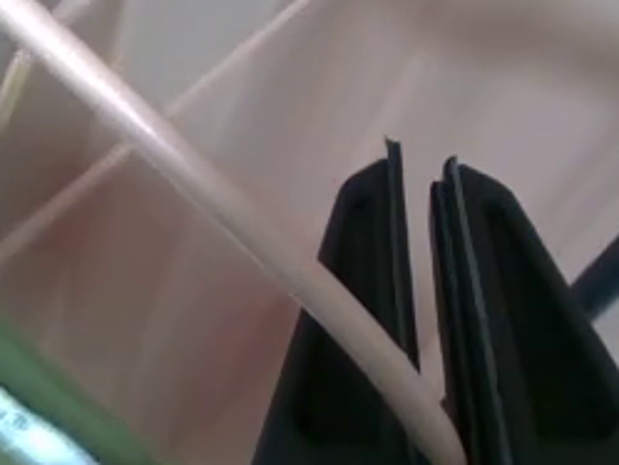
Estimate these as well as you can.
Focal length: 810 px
Can you see whether the spot at pixel (289, 100) or the spot at pixel (513, 63) is farther from the camera? Format: JSON
Answer:
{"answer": "spot at pixel (289, 100)"}
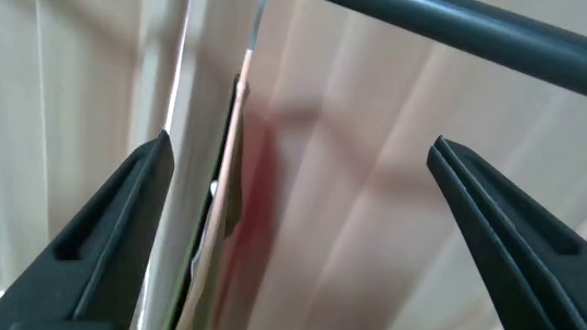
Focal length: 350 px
Can you see whether the spot at pixel (290, 47) or the spot at pixel (374, 219) is farther from the camera? Format: JSON
Answer:
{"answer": "spot at pixel (374, 219)"}
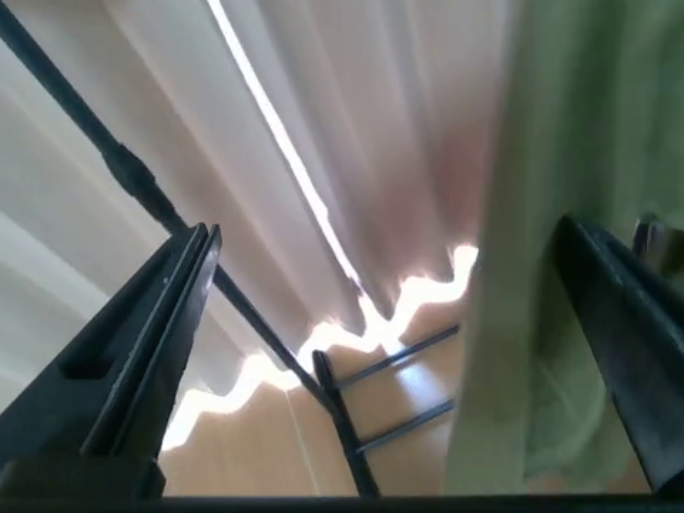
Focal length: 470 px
Can you see whether the spot at pixel (372, 285) or the spot at pixel (245, 190) is farther from the camera? Format: JSON
Answer:
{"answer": "spot at pixel (372, 285)"}
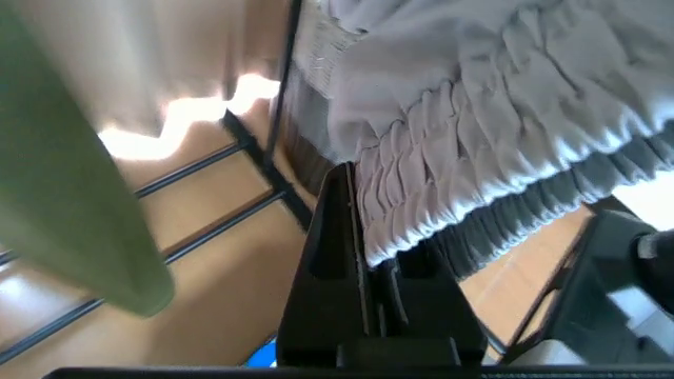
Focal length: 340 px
Can you see whether the spot at pixel (230, 233) or the spot at pixel (332, 44) is farther from the camera? Format: JSON
Answer:
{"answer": "spot at pixel (230, 233)"}
